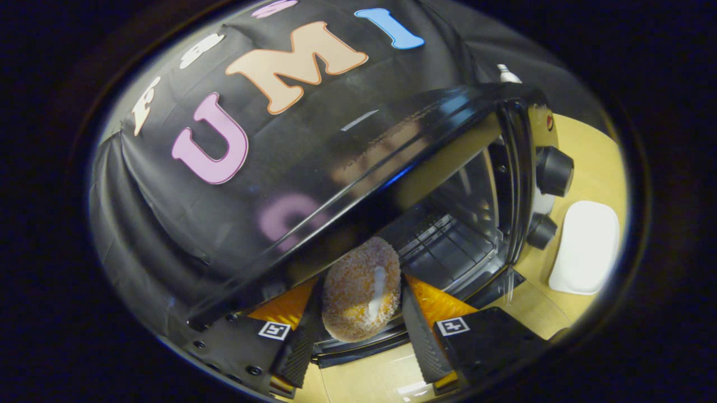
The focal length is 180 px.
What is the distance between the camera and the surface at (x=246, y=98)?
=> 34.6 cm.
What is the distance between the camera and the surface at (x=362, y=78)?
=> 40.7 cm.
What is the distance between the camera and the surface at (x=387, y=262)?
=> 11.8 cm.
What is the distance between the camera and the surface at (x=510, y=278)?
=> 11.7 cm.
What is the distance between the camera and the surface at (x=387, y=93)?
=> 45.0 cm.
